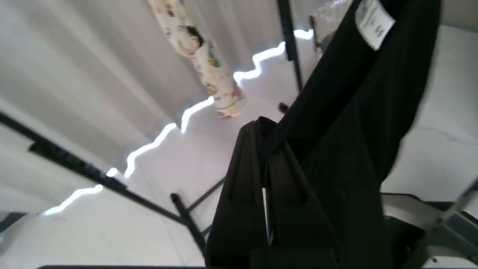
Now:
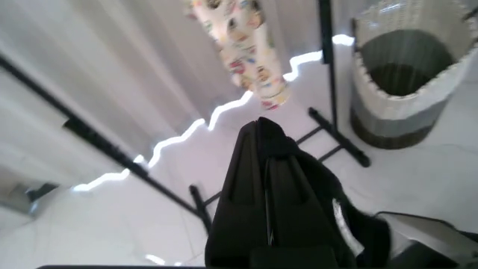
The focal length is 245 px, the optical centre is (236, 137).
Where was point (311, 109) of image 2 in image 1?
[281, 104]
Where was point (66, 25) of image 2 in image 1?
[14, 40]
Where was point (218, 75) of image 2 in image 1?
[186, 78]
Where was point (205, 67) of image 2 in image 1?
[172, 72]
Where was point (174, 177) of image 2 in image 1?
[152, 187]
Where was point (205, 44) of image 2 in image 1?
[170, 49]
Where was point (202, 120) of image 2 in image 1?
[174, 124]
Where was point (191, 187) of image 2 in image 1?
[172, 195]
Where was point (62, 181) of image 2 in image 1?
[30, 209]
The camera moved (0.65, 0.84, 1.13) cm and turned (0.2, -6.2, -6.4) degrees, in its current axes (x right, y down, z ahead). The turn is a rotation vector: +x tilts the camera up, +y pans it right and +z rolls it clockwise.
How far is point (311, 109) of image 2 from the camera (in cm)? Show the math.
Same point in image 1: (281, 104)
Lens distortion: small
Without the rotation = (281, 104) rotated by (-0.2, 6.2, 6.4) degrees = (312, 111)
Disparity in y = 111 - 109 = 2 px, too small to triangulate
Depth: about 122.3 cm
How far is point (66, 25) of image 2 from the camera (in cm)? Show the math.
Same point in image 1: (14, 40)
Lens distortion: small
Without the rotation = (14, 40) rotated by (-0.2, 6.2, 6.4) degrees = (69, 28)
Disparity in x = 69 - 66 = 3 px, too small to triangulate
Depth: about 93.6 cm
